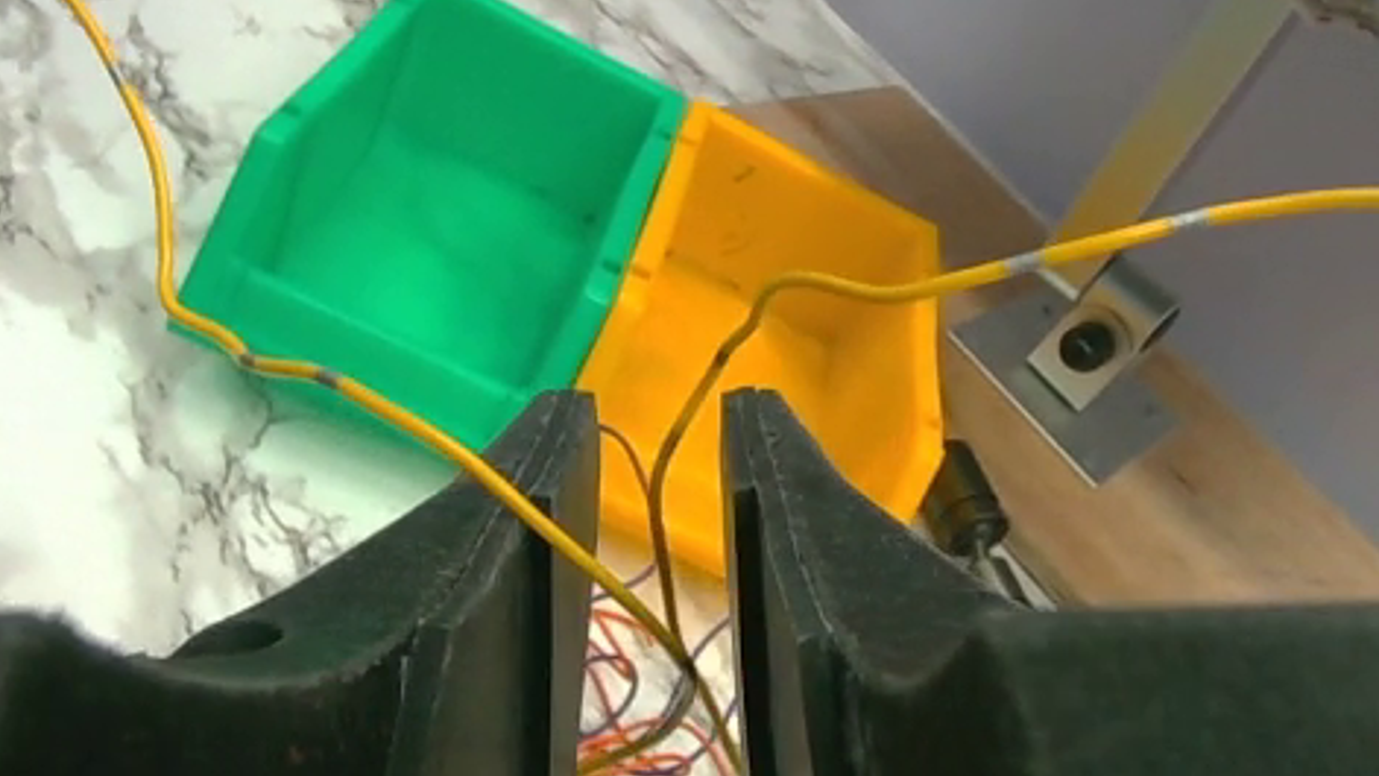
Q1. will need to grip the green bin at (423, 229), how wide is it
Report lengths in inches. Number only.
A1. 4.7

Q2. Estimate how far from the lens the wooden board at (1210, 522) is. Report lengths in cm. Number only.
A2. 54.2

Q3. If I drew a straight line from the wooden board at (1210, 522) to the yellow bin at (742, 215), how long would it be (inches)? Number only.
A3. 10.6

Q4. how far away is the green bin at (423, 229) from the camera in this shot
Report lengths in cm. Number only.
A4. 46.5

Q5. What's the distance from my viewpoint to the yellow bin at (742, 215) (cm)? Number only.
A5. 49.4

